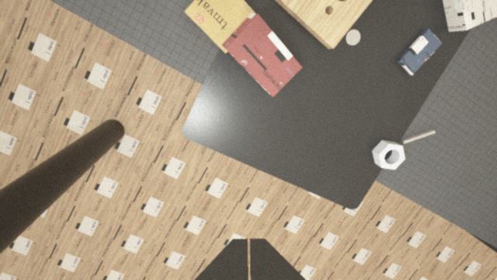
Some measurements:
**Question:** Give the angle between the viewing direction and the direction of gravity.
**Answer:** About 18 deg

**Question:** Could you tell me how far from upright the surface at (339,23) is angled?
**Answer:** About 90 deg

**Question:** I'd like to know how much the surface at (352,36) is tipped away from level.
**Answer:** About 0 deg

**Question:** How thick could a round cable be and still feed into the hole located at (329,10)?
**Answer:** About 0.011 m

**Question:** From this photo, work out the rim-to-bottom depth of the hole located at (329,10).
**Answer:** About 0.012 m

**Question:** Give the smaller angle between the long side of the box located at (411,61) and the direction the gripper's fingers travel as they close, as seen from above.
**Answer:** About 49 deg

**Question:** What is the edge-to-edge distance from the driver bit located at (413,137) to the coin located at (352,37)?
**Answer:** About 0.168 m

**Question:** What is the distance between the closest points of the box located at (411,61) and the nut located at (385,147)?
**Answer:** About 0.103 m

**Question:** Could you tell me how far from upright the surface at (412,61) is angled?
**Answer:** About 90 deg

